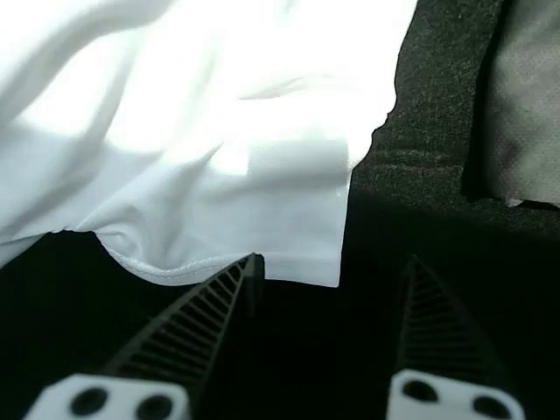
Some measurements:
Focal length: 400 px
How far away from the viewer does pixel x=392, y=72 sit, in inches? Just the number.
6.3

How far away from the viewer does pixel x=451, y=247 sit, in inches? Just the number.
7.7

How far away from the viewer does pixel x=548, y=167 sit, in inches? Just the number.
5.9

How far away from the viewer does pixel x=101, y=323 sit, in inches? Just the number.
8.8

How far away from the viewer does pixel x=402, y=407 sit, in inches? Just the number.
2.9

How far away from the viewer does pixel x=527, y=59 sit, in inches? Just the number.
5.9

